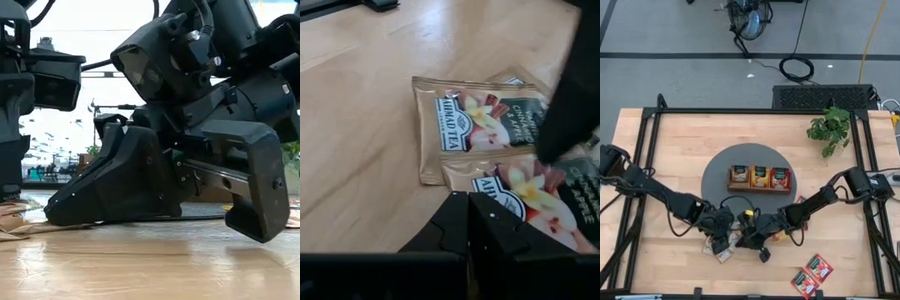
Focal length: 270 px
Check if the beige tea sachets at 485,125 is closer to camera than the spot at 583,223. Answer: no
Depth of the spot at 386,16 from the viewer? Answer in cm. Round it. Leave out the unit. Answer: 18
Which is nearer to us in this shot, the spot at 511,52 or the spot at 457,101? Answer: spot at 457,101
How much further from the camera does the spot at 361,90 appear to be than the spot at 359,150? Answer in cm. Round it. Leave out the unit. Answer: 2
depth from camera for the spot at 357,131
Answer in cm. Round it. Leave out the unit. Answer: 12
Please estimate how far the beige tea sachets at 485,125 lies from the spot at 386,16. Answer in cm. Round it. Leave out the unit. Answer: 11
